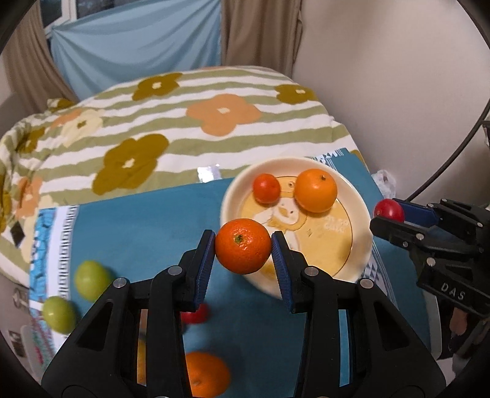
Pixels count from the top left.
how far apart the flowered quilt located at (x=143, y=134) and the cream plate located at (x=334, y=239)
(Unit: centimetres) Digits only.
65.9

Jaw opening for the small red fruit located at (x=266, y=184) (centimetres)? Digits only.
3.5

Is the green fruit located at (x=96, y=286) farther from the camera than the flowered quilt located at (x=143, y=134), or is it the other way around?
flowered quilt

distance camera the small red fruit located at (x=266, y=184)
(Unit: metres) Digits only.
0.234

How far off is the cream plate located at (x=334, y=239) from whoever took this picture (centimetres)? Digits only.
22.6

